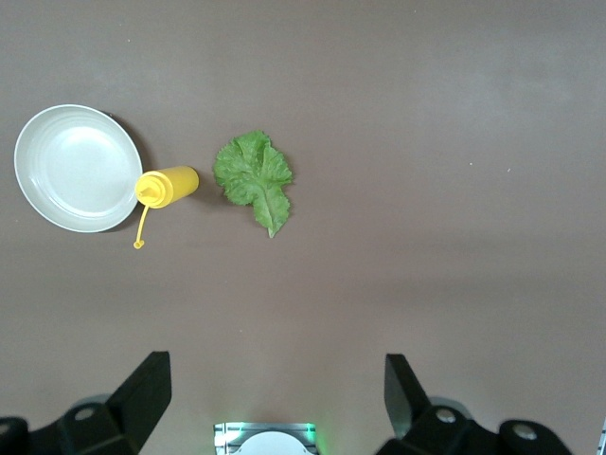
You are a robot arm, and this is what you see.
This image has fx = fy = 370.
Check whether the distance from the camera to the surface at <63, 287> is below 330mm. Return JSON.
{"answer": false}
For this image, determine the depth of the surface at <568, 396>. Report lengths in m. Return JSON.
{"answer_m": 0.697}
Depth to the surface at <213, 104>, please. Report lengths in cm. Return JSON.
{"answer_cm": 57.3}
